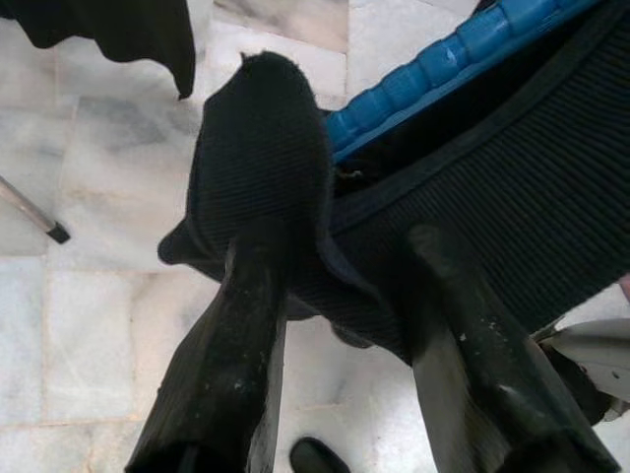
Q: What depth does the camera see the point at x=570, y=211 at?
A: 90 mm.
Q: What depth does the camera see the point at x=354, y=50 at?
A: 921 mm.
Q: What depth does the camera see the point at x=532, y=49 at?
A: 103 mm.
